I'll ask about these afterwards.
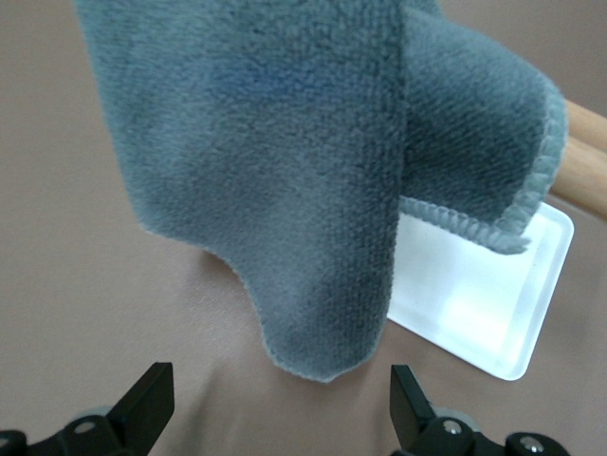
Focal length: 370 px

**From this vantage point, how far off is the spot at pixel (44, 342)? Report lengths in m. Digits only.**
0.196

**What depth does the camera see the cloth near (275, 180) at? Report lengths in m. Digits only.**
0.103

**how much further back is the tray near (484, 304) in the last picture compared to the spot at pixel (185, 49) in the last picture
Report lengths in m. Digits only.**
0.114

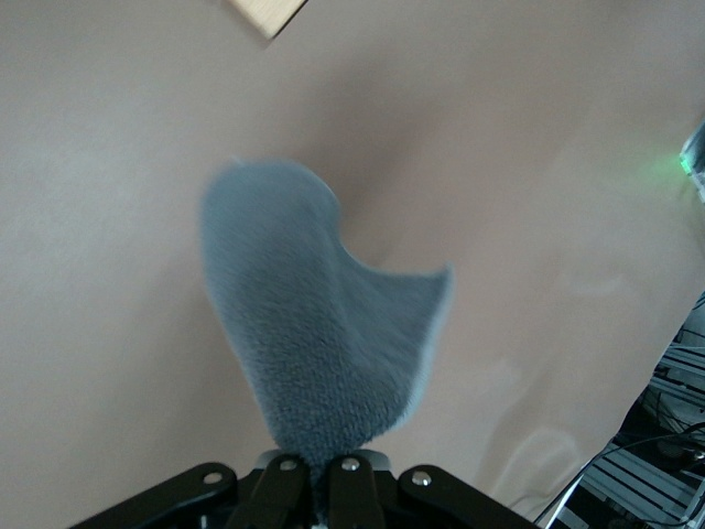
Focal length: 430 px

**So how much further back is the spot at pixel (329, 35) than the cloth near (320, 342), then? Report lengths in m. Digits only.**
0.328

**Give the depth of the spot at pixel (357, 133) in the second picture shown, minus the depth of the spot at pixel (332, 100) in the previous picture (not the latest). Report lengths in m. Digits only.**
0.434

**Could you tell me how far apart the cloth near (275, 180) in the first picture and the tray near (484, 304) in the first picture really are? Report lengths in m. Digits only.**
0.160

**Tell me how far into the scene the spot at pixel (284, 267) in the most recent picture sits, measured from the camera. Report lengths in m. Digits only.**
0.185

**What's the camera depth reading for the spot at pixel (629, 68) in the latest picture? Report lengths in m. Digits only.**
0.680

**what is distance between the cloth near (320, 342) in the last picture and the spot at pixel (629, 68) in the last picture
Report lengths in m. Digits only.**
0.772

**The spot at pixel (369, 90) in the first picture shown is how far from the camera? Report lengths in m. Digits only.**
0.083

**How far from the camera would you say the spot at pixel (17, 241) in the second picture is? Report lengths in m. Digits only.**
0.404

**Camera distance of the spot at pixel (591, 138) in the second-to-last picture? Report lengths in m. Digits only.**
0.087

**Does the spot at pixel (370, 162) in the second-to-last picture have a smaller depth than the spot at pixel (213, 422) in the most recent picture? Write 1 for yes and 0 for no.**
1

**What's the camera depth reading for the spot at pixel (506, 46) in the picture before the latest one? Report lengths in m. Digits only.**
0.262

